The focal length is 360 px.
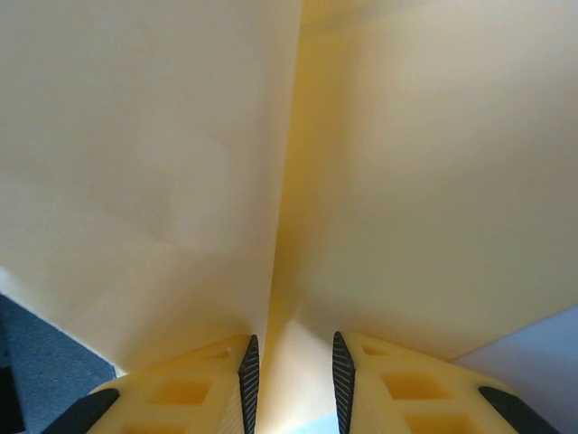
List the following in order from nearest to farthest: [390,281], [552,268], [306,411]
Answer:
[552,268], [390,281], [306,411]

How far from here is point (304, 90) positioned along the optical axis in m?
0.095

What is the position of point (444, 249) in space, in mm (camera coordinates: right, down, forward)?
(33, 6, 76)

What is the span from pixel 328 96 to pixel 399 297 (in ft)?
0.173

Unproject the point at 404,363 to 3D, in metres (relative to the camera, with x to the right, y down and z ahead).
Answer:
(0.023, 0.029, 0.071)

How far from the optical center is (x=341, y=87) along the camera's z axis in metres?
0.088

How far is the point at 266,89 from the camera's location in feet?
0.291

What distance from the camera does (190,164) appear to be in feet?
0.279

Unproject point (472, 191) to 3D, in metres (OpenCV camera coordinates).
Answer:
(0.037, -0.006, 0.071)

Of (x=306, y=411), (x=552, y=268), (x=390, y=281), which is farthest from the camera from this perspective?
(x=306, y=411)

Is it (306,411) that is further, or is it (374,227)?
(306,411)

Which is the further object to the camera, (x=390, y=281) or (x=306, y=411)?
(x=306, y=411)

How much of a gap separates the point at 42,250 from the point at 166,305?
1.25 inches

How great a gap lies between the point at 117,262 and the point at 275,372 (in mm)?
62

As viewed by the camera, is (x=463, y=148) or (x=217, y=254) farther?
(x=217, y=254)

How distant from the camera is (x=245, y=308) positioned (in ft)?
0.325

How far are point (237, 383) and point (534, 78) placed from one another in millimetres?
78

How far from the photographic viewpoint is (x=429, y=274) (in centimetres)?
7.8

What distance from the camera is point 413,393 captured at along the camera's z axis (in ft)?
0.225

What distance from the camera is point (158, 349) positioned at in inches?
3.20

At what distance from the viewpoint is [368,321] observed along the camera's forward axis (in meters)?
0.090

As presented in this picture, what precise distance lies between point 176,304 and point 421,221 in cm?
6.0

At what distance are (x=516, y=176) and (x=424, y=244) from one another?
0.022 meters
